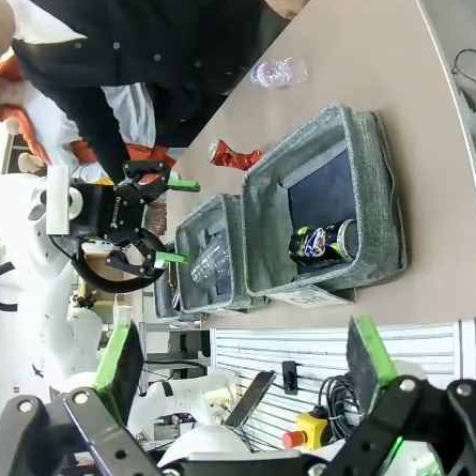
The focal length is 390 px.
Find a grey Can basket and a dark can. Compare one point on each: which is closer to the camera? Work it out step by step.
Grey Can basket: pixel (265, 221), depth ≈ 70.0 cm
Dark can: pixel (336, 241), depth ≈ 49.3 cm
Depths: 49.3 < 70.0
Answer: dark can
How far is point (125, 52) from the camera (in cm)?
82.5
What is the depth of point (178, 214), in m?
1.327
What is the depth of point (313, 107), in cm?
63.8
